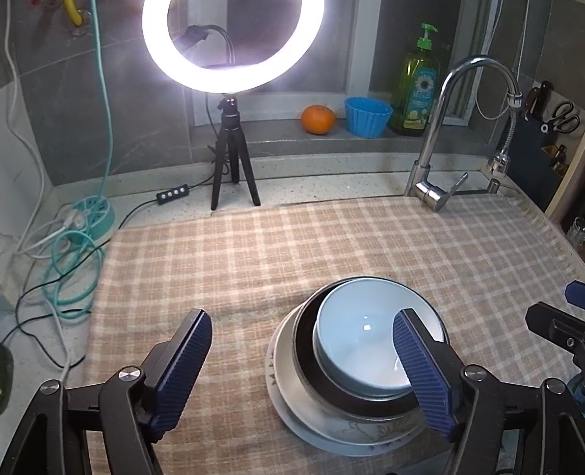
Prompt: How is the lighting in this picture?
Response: Bright, with a glowing ring light

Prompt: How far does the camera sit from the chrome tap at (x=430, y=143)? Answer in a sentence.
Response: It's about 19.6 inches away.

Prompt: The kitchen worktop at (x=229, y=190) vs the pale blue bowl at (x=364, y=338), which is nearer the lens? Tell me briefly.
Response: The pale blue bowl, it seems.

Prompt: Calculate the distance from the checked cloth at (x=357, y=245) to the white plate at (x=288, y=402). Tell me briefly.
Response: Close to 11.1 inches.

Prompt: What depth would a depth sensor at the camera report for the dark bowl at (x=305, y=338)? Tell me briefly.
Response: Somewhere near 9.5 inches.

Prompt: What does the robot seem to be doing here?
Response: It seems to be handling or stacking dishes on a cloth-covered counter.

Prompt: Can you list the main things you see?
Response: I can see stacked bowls and plates, a checked cloth, a tap, a ring light on a tripod, an orange fruit, a small blue container, a green pump bottle, cables and black gripper fingers.

